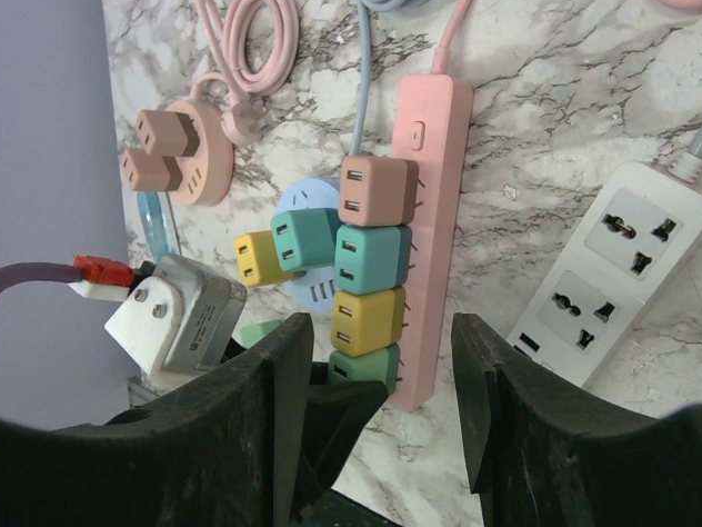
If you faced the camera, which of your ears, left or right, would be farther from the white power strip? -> Right
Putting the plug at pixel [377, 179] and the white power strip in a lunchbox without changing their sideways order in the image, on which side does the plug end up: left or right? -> Left
